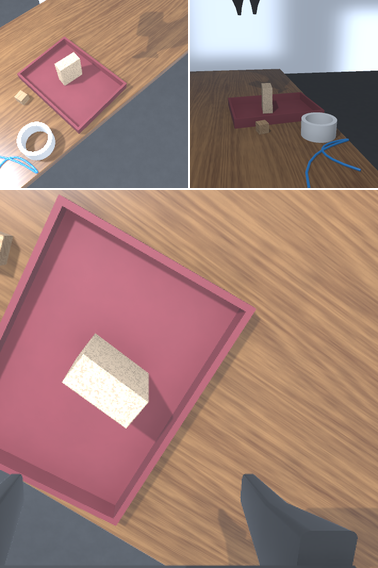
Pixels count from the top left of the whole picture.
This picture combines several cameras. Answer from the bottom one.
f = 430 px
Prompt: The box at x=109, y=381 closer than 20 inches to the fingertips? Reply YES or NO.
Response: YES

